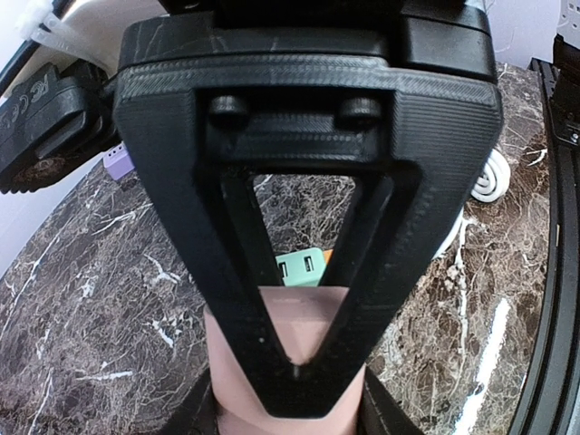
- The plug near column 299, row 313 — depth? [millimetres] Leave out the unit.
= 70
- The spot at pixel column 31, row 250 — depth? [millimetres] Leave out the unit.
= 419
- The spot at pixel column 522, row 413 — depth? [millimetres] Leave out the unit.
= 160
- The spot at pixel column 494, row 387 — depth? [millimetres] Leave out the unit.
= 182
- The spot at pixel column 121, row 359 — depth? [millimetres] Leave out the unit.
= 270
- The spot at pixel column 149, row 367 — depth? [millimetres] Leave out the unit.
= 261
